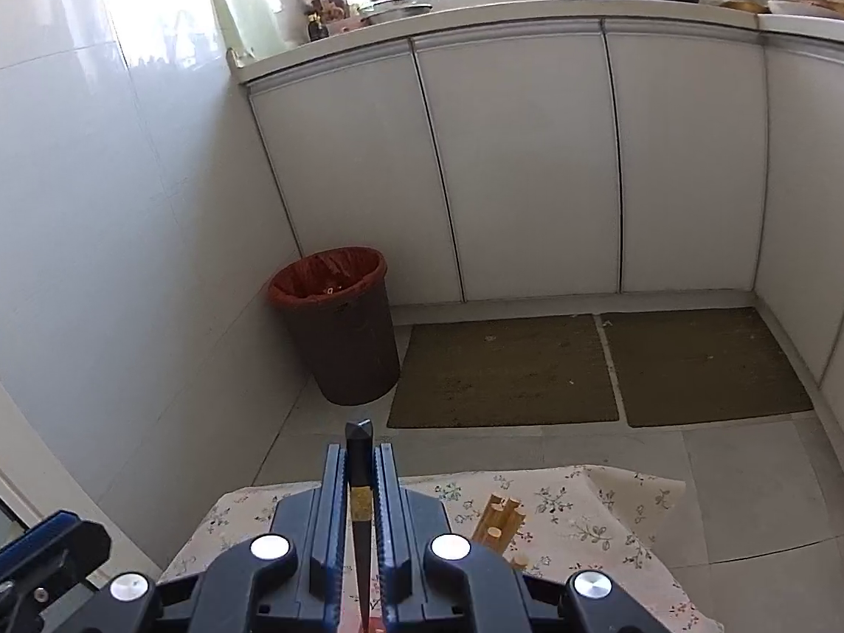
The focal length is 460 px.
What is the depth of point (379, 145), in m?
0.943
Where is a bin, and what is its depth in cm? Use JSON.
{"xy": [343, 333], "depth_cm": 94.1}
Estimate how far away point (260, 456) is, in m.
0.971
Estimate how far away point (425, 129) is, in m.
0.892
